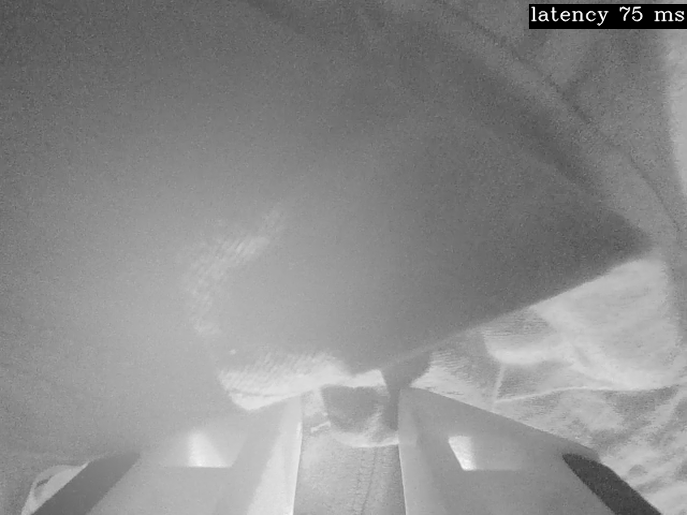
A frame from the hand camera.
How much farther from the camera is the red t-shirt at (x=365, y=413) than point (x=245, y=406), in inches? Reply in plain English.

1.0 in, approximately.

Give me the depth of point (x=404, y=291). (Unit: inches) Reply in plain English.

Roughly 3.1 in from the viewpoint.

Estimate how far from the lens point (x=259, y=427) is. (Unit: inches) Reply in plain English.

Roughly 2.8 in from the viewpoint.

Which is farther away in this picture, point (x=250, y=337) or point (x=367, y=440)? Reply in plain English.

point (x=367, y=440)

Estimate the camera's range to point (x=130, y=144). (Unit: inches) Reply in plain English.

It's about 2.7 in away.

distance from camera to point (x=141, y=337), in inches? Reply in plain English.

The depth is 2.9 in.

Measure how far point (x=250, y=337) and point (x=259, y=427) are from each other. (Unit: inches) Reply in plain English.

0.6 in

